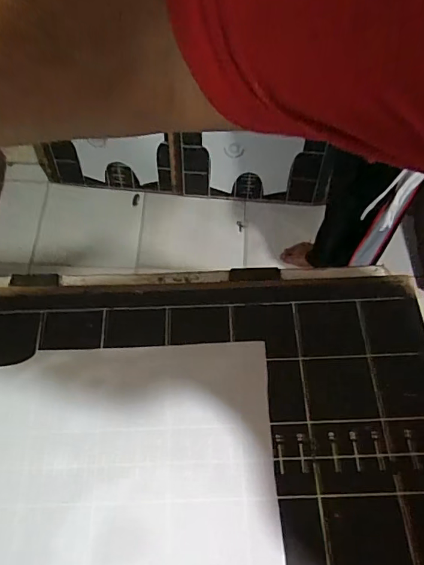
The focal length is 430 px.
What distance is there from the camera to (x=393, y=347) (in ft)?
2.079

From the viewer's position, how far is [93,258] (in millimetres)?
1671

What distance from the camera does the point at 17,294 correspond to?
2.280 ft

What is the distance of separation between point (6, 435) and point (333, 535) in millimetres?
459

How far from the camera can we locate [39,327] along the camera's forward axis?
0.674 metres

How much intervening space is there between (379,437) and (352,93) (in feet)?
1.569

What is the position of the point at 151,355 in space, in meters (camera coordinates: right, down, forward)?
(-0.091, 0.125, 0.628)

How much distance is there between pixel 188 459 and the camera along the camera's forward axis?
1.750ft

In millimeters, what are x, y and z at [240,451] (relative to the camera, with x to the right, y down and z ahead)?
(38, 240, 539)

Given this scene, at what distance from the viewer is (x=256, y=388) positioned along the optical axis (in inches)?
23.45

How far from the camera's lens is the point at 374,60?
0.201 metres

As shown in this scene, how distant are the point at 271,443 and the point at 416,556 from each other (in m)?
0.217

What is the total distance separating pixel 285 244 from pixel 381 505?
4.312ft

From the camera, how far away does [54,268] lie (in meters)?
1.649

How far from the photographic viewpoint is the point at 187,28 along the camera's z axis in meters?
0.195

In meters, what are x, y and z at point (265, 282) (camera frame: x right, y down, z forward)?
(0.084, 0.023, 0.716)

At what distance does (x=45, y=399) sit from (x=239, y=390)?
11.02 inches

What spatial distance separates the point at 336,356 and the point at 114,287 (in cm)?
36.6
